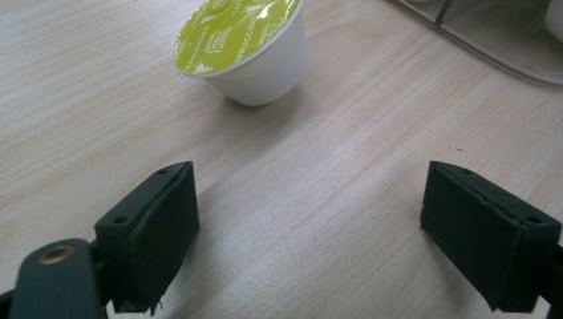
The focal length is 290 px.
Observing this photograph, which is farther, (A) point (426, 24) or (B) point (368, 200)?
(A) point (426, 24)

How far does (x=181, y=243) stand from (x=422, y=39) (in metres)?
0.150

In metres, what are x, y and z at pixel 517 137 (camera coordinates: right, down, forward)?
(0.100, -0.009, 0.121)

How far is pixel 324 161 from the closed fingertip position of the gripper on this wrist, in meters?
0.010

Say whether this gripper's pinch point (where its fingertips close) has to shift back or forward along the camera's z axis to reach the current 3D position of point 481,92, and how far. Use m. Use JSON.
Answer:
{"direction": "forward", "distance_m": 0.019}

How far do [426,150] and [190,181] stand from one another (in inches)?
3.65

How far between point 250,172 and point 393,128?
0.064m

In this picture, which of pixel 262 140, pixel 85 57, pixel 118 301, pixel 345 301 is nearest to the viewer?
pixel 118 301

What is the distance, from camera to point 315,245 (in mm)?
100

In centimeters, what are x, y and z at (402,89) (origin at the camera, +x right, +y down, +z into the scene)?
(5.6, -3.2, 13.3)

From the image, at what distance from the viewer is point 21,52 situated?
14.4 cm

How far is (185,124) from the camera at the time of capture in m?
0.124

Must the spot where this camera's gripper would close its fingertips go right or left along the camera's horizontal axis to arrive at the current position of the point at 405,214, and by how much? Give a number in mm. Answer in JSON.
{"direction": "right", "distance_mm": 36}

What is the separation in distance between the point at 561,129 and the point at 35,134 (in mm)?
224

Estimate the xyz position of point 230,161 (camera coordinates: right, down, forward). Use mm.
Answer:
(-20, 1, 115)

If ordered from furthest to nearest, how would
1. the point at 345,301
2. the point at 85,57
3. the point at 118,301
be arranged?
the point at 85,57 → the point at 345,301 → the point at 118,301

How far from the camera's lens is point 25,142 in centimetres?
11.9

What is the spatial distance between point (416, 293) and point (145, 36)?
16.8 centimetres

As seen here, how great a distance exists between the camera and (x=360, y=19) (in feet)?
0.515

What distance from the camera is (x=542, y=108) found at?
0.420 feet

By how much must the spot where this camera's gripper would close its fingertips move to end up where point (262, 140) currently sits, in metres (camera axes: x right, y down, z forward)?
(-0.018, -0.016, 0.007)

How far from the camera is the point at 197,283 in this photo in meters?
0.094

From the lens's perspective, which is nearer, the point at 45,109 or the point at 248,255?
the point at 248,255

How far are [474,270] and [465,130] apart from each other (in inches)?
2.87

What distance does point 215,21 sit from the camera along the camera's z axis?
0.107 meters

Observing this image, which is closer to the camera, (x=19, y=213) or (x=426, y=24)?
(x=19, y=213)

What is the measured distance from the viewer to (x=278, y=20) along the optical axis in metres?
0.092
